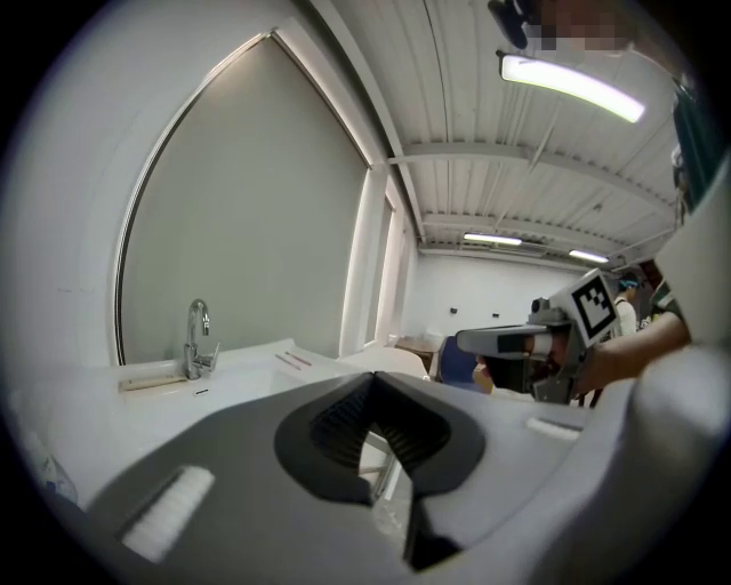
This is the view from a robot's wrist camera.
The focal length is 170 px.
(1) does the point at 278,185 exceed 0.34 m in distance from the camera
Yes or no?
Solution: Yes
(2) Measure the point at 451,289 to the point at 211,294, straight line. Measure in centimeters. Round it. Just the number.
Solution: 424
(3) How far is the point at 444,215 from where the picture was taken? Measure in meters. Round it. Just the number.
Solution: 2.90
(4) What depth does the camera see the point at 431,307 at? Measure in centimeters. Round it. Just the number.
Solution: 398
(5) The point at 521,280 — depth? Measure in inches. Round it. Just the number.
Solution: 131
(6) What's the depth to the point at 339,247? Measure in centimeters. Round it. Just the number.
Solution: 139
